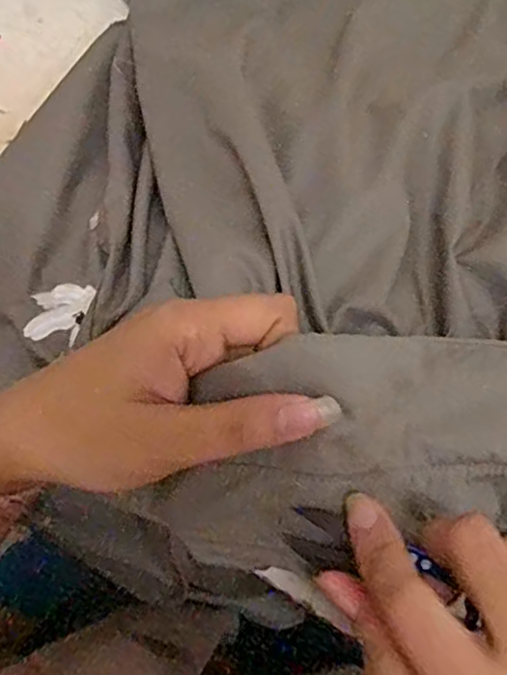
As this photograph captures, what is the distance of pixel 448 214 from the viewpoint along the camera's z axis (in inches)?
13.22

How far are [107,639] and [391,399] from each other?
0.199 metres

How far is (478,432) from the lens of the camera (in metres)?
0.264

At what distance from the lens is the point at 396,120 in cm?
34.5

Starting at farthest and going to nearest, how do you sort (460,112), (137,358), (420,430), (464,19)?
(464,19), (460,112), (420,430), (137,358)

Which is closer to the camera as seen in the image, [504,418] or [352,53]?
[504,418]

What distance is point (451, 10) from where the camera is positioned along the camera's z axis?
1.320ft

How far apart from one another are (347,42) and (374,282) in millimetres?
174

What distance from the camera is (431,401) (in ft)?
0.859

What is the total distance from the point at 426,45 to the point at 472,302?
17.6 centimetres

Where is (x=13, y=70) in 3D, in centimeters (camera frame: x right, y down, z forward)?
(-17.2, -19.2, 43.1)

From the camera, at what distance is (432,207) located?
0.335 meters

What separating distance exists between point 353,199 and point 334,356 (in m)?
0.126

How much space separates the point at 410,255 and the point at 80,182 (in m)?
0.198

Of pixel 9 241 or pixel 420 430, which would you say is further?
pixel 9 241

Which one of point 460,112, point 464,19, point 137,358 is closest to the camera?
point 137,358

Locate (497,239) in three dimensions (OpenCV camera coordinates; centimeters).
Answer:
(13.0, -5.4, 33.5)

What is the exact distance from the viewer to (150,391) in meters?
0.231

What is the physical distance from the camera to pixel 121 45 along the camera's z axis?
41.5 centimetres

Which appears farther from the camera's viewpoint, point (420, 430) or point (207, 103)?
point (207, 103)

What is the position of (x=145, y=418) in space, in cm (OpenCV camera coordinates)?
(-3.8, 2.7, 22.9)

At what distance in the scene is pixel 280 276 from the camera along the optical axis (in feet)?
1.025

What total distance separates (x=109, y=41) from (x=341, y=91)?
0.588ft
